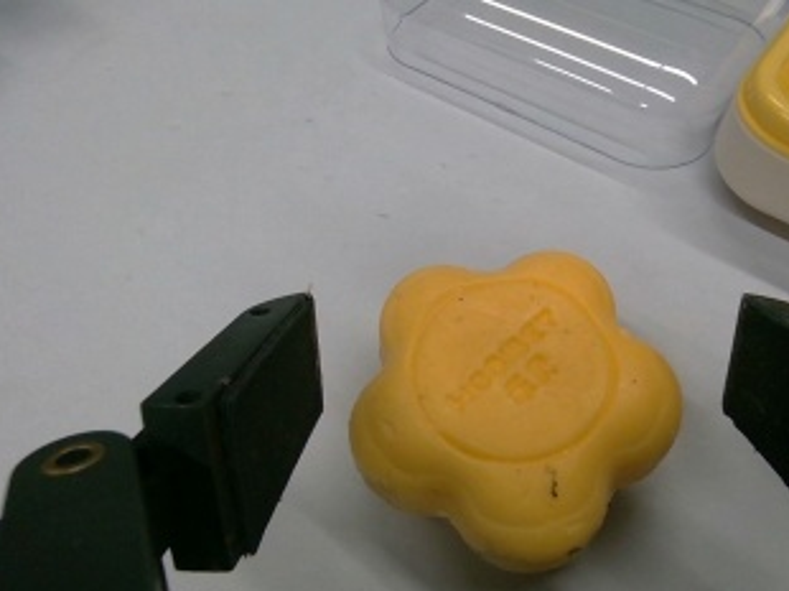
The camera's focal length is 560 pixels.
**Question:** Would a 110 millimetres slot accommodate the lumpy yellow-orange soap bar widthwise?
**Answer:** Yes

